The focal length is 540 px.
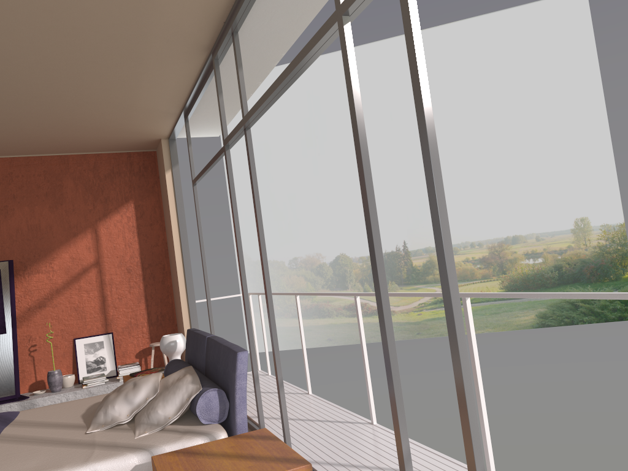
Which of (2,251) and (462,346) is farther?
(2,251)

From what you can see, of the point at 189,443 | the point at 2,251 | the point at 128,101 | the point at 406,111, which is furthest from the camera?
the point at 406,111

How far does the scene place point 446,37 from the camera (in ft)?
73.4

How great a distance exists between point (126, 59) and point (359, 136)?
9.33 ft

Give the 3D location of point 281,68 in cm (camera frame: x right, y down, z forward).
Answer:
(-145, -752, 2447)

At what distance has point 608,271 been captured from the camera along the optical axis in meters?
20.5

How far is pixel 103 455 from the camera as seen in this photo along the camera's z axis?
8.63ft

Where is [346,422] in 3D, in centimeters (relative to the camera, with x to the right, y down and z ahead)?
(26, 148, 430)

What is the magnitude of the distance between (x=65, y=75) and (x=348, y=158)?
19474mm

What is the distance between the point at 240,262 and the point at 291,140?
20.5 m

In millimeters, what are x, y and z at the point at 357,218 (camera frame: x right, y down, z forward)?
(1859, -725, 23384)

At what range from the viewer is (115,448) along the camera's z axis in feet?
8.93

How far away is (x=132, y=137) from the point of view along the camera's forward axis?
6587 mm

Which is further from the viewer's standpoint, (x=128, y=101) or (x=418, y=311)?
(x=418, y=311)

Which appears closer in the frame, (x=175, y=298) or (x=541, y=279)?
(x=175, y=298)

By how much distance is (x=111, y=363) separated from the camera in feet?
22.4

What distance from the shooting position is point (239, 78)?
3910 mm

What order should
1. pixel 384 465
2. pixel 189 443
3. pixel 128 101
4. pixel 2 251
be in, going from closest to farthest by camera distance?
pixel 189 443 → pixel 384 465 → pixel 128 101 → pixel 2 251

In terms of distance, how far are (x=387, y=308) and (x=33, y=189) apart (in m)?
5.96

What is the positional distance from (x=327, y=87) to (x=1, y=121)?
1954 cm

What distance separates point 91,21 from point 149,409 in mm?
2551

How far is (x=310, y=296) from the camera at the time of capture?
2397 cm

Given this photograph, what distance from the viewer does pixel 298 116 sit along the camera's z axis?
24218mm
